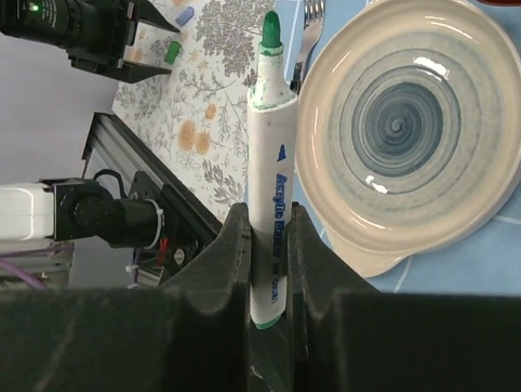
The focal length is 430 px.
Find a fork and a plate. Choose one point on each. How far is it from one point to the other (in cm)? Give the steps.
Fork: pixel (314, 2), depth ~ 39.8 cm
Plate: pixel (414, 143), depth ~ 30.2 cm
Offset in the image plane ~ 15.0 cm
Depth offset = 39.8 - 30.2 = 9.6 cm
Straight-line distance = sqrt(offset in the image plane**2 + depth offset**2) = sqrt(15.0**2 + 9.6**2) = 17.8 cm
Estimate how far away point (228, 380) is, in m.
0.057
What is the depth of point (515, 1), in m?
0.235
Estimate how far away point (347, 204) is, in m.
0.337
